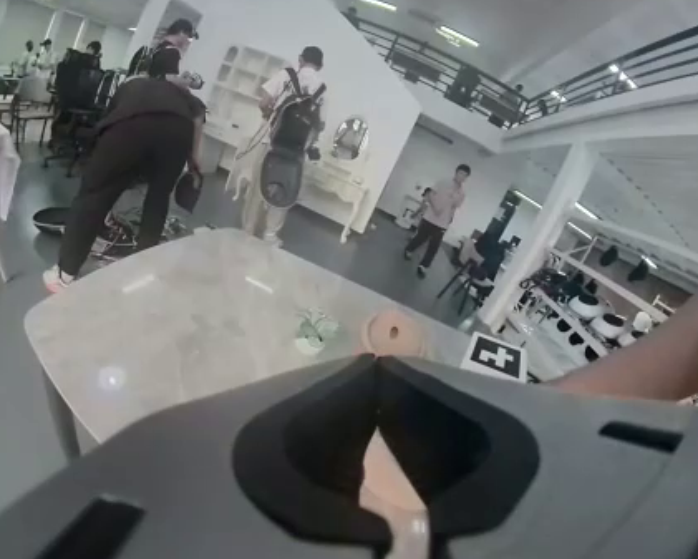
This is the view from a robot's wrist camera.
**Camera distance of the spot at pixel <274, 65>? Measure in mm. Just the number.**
2587

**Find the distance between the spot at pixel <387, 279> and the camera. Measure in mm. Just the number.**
2897

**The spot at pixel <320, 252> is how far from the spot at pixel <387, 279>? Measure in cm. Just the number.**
82.1

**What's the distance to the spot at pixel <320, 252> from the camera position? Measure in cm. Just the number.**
277.3

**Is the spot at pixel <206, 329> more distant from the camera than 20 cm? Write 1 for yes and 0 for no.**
1

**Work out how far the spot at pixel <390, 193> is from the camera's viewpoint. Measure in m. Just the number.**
5.239

